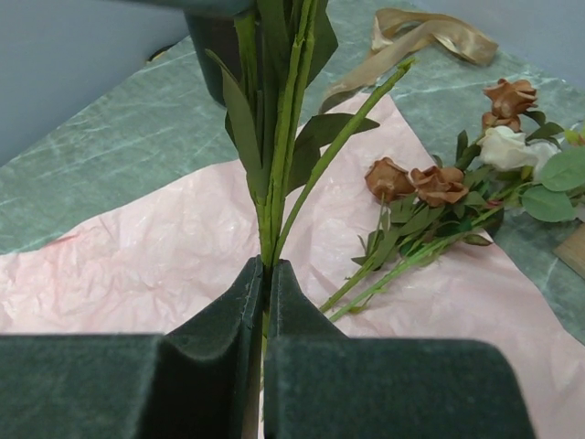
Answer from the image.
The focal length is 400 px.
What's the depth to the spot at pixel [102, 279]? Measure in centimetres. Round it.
44

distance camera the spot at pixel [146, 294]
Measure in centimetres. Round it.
43

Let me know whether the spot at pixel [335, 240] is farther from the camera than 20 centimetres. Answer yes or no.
Yes.

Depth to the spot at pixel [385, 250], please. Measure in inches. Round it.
15

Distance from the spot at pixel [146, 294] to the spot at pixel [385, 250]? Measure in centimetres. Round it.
26

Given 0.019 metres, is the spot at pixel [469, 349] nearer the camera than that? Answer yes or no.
No.

